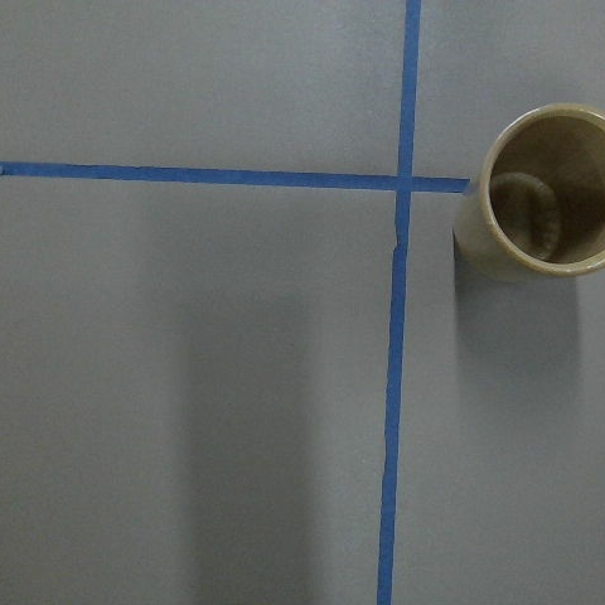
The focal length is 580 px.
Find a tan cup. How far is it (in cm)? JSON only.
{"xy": [557, 201], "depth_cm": 40.0}
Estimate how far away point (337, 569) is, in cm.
41.0
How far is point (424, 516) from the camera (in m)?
0.41
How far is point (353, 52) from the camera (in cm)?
41.2
